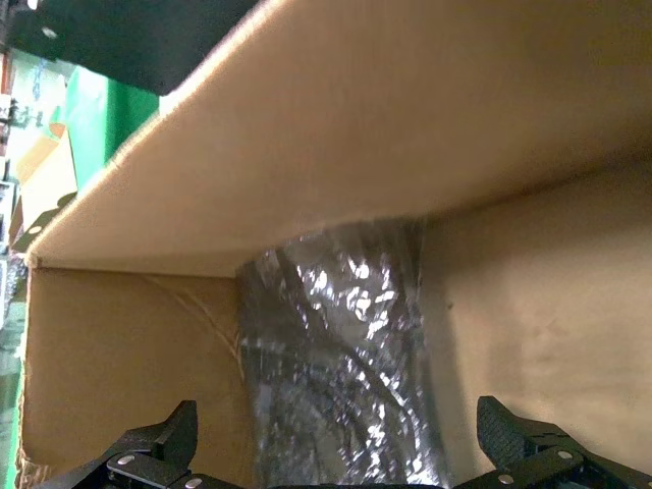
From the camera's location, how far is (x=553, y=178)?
0.179 m

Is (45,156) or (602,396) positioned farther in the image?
(45,156)

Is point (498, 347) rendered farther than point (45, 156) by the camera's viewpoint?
No

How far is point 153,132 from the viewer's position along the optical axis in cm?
11.6

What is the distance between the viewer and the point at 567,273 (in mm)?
177

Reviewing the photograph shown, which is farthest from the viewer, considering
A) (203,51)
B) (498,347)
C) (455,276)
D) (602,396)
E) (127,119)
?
(127,119)

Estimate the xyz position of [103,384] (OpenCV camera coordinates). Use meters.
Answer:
(-0.124, 0.080, 0.223)

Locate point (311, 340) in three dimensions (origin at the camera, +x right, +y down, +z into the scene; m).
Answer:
(-0.007, 0.060, 0.244)

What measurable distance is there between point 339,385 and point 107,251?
14.7 cm

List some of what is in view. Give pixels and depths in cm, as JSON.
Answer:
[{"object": "bag", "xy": [342, 448], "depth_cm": 22.3}]

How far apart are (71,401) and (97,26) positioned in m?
0.346

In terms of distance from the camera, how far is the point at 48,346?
20.9 cm

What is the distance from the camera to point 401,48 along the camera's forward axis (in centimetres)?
9.5

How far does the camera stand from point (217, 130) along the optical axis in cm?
11.8

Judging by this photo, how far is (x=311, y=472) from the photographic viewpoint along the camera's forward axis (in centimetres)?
23.5

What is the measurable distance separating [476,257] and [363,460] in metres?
0.125

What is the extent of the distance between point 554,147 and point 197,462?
0.858 ft

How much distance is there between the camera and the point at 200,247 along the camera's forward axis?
220 mm
